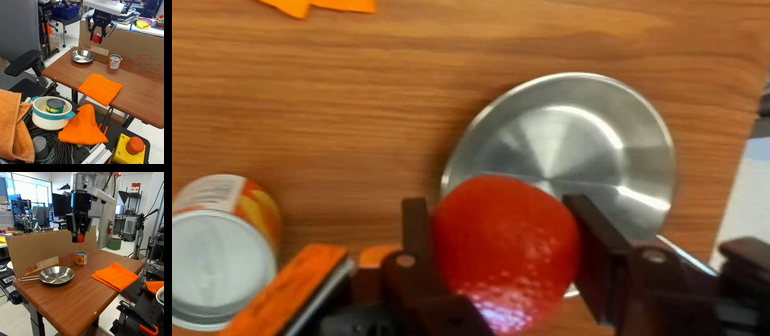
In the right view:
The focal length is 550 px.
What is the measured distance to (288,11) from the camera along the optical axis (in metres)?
0.283

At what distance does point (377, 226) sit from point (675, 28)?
0.697 feet

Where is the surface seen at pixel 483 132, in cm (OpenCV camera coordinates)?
(0.6, -2.0, 31.9)

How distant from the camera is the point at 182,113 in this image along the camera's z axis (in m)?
0.291

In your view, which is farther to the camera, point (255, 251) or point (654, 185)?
point (654, 185)

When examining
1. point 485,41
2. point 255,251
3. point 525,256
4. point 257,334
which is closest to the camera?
point 257,334

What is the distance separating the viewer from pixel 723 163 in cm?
37.9

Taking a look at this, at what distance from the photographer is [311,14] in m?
0.291

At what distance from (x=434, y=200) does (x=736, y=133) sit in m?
0.197

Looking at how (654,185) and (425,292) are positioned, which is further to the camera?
(654,185)

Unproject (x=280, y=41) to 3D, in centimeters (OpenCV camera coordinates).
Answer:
(-10.4, -6.9, 29.2)

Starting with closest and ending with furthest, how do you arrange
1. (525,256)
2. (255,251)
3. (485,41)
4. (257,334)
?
(257,334)
(525,256)
(255,251)
(485,41)

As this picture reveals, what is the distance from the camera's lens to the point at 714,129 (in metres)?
0.370

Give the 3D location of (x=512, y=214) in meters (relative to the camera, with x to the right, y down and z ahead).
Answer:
(0.011, 0.013, 0.155)

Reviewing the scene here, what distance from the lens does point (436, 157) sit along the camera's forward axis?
1.092 ft

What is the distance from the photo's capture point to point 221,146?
0.301 metres

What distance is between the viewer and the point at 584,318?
395 millimetres

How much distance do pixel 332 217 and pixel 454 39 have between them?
0.419ft

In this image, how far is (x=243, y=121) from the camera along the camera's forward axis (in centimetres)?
30.0

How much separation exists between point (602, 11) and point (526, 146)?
0.288 feet

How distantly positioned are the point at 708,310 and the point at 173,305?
0.247m

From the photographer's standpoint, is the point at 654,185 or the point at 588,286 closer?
the point at 588,286

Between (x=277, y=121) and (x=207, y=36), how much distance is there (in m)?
0.058
